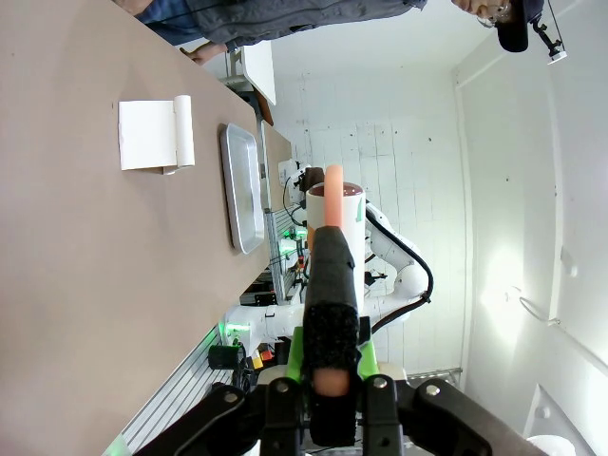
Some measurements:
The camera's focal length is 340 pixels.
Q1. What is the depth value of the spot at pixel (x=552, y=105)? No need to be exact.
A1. approximately 185 centimeters

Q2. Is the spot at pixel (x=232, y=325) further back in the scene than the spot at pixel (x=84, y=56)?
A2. yes

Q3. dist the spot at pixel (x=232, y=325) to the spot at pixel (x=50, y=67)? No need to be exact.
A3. approximately 98 centimeters

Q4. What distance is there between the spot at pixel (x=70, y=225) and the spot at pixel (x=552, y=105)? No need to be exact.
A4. approximately 266 centimeters

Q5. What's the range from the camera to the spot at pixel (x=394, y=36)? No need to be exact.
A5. approximately 275 centimeters

